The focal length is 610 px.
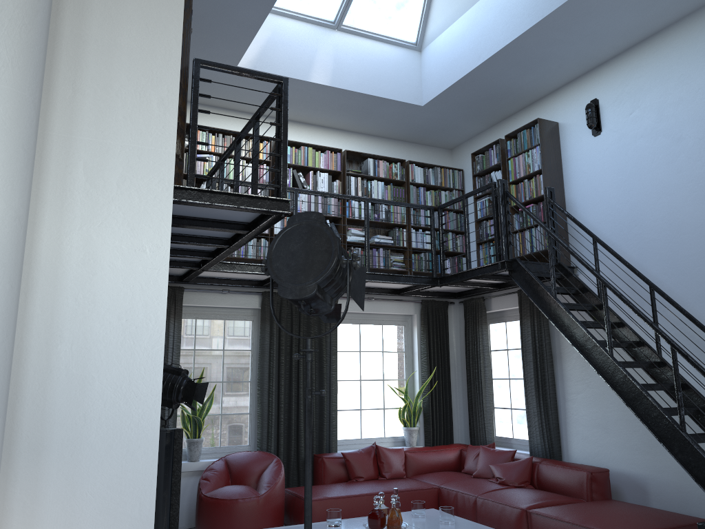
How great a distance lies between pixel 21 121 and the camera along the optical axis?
1.63 metres

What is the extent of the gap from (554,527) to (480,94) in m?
4.43

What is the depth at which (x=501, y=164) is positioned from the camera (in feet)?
23.2

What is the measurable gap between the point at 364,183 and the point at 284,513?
380 centimetres

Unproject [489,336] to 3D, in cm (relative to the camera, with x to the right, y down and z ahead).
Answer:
(172, 121, 765)

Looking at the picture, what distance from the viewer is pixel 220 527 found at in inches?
212

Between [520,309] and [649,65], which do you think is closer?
[649,65]

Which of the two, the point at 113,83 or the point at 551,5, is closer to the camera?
the point at 113,83

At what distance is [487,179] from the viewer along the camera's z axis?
7352 mm

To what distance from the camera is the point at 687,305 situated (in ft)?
16.9

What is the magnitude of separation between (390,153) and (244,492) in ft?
14.9

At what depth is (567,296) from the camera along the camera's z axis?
251 inches

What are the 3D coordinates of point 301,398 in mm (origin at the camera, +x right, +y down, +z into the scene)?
(-560, 1751, 6746)

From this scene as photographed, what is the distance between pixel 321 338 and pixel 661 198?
3.79 meters

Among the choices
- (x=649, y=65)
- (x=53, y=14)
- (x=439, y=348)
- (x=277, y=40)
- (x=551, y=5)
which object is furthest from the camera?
(x=439, y=348)

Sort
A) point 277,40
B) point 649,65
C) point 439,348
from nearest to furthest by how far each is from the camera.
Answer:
1. point 649,65
2. point 277,40
3. point 439,348

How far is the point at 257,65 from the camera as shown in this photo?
6.30m

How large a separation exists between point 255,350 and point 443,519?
281 cm

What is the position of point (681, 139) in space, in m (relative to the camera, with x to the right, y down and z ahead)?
(2.89, -0.88, 5.34)

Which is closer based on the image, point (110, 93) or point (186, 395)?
point (110, 93)

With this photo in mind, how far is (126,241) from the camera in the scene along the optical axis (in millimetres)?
1943

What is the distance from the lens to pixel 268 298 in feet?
22.5

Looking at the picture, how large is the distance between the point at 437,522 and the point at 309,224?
368cm
